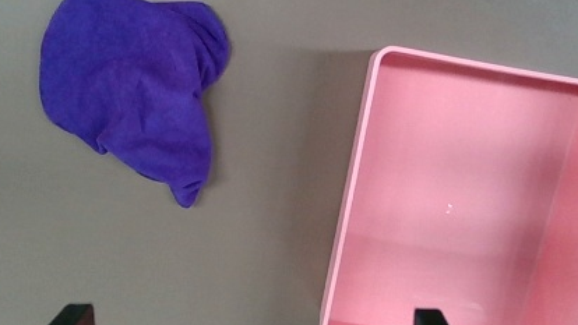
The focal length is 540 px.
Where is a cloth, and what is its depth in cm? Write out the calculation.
Location: (129, 64)
Opposite edges: (40, 78), (201, 106)
Size in pixels = √((201 - 40)² + (106 - 78)²) = 163 px
True size ≈ 17.0 cm
Distance = focal length × true size / size in pixels = 540 × 17.0 / 163 = 56.3 cm
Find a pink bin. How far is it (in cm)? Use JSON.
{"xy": [492, 176], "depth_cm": 56.0}
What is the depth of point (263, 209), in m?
0.575
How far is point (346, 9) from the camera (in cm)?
53.1
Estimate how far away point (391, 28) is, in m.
0.534
